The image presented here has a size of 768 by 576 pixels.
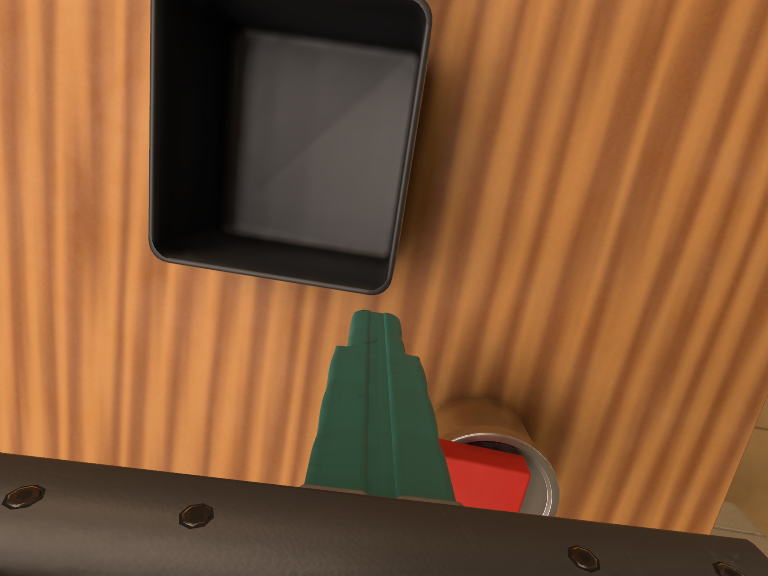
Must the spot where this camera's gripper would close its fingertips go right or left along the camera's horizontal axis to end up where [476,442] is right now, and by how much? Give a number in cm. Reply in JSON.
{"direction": "right", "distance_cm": 5.9}

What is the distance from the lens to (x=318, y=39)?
0.258m

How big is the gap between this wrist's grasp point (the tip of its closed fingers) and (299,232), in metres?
0.112

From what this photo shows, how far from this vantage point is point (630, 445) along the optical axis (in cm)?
31.4

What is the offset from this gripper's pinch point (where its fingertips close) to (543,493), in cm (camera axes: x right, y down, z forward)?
(10.0, 10.0, 5.9)

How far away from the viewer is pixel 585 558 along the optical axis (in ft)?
0.223

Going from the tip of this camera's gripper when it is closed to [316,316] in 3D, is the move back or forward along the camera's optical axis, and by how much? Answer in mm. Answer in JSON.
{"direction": "forward", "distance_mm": 98}

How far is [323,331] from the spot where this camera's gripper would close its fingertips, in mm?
108

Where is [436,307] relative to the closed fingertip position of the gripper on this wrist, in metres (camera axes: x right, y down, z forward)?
(0.040, -0.009, 0.091)

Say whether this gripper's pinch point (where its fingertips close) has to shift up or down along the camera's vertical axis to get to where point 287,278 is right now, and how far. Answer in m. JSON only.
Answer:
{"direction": "up", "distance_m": 0.027}

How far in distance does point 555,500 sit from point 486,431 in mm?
61

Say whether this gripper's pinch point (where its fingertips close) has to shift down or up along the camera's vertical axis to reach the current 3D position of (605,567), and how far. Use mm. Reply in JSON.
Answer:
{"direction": "down", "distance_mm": 20}

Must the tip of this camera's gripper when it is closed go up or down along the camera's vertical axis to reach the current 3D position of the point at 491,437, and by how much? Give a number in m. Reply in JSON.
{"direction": "down", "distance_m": 0.064}

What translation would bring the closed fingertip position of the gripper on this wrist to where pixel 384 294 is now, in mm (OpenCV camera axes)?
(5, -18, 91)

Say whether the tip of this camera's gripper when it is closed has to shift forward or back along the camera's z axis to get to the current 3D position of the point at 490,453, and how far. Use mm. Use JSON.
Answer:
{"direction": "forward", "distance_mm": 45}

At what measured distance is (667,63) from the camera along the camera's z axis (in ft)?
0.829

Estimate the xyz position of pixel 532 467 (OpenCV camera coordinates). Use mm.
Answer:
(87, 105, 262)

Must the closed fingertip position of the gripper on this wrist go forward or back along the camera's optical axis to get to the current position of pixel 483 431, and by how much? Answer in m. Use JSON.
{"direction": "forward", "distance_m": 0.051}

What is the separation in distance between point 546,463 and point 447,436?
0.192 feet
